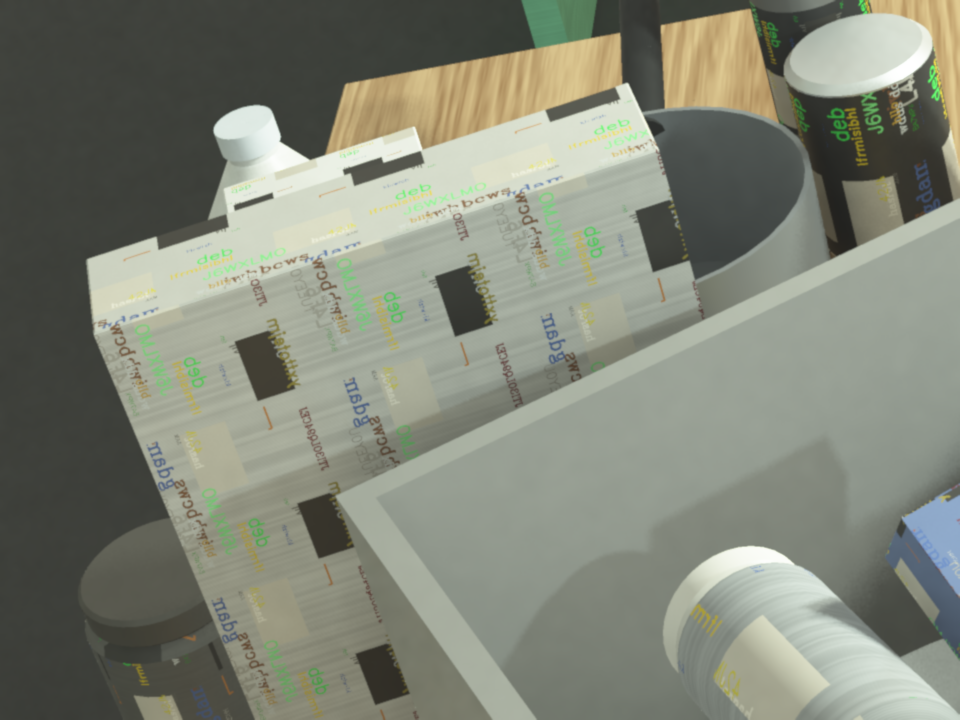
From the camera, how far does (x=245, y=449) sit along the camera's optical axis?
1116mm

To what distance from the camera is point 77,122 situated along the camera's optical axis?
3.840 metres

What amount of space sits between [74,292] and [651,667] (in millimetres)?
2412

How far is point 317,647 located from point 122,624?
4.06 inches

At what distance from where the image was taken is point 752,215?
4.894 ft

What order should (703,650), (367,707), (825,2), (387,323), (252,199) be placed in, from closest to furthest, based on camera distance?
(703,650) < (387,323) < (367,707) < (252,199) < (825,2)

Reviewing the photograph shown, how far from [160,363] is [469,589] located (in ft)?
0.466

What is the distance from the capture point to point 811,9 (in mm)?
1479

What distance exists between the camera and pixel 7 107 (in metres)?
3.931

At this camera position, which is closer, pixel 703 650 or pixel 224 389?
pixel 703 650

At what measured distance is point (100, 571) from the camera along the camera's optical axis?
126.3 cm

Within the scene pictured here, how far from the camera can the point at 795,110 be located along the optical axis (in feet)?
4.769

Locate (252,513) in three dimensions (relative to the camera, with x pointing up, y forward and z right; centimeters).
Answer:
(-5.9, 113.2, -8.8)

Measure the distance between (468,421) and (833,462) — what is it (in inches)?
5.56

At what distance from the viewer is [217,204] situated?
145.2 centimetres

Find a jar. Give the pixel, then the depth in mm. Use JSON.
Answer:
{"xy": [784, 648], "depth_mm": 982}

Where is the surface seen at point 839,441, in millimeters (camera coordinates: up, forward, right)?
(-31, 1126, 138)

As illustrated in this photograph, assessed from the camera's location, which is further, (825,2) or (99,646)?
(825,2)
